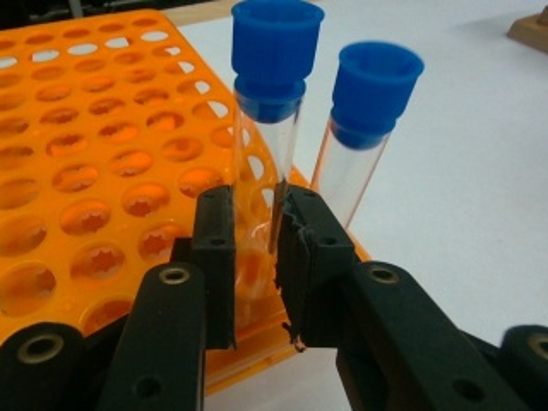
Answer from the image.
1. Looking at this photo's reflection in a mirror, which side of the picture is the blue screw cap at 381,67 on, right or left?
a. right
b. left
b
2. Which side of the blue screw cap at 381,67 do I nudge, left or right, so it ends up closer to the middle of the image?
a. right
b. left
a
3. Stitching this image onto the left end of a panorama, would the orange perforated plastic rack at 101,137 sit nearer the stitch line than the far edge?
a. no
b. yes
a
